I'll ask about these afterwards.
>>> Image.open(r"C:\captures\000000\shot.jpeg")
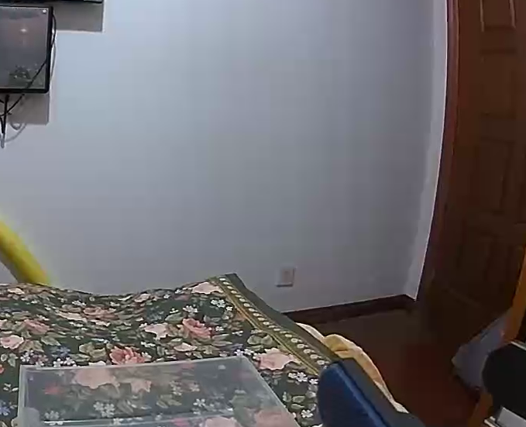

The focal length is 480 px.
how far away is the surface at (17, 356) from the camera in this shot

Approx. 0.54 meters

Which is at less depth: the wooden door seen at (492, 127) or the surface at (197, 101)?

The surface at (197, 101)

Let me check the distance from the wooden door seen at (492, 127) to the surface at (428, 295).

Approx. 0.91 meters

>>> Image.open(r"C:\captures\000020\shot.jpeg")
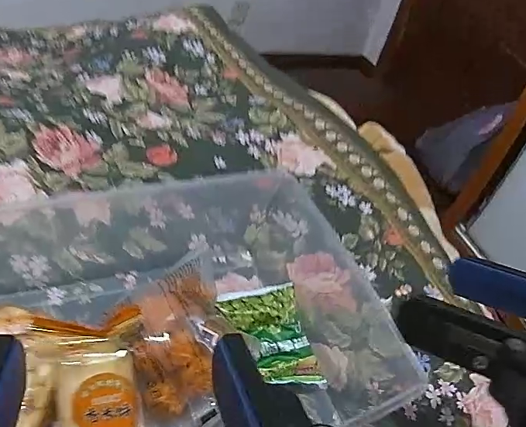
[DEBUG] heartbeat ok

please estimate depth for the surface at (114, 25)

Approx. 0.59 meters

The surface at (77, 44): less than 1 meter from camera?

Yes

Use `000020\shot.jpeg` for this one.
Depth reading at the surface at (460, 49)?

Approx. 1.87 meters

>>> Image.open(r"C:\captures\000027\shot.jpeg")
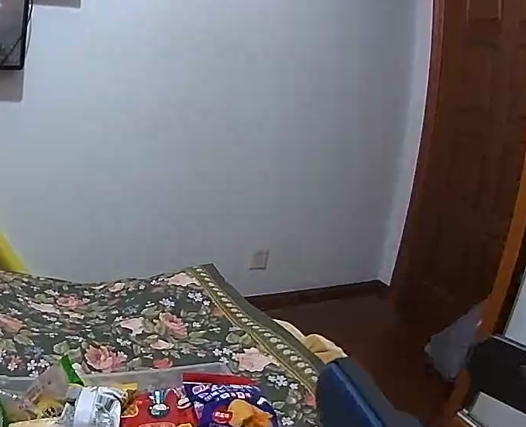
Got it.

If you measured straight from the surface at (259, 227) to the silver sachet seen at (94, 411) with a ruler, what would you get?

Approx. 1.70 meters

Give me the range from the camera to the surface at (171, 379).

Approx. 0.49 meters

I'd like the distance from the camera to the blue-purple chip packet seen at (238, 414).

Approx. 0.38 meters

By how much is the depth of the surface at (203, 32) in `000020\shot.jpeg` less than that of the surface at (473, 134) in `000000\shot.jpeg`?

1.58 meters

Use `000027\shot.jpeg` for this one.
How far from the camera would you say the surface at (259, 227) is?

Approx. 2.04 meters

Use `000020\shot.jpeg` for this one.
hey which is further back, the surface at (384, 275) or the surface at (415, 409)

The surface at (384, 275)

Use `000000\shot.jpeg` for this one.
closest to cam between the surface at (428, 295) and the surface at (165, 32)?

The surface at (165, 32)

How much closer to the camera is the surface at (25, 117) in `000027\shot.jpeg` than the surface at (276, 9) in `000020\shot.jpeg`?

0.43 meters

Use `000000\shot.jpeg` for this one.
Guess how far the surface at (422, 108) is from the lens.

Approx. 2.35 meters

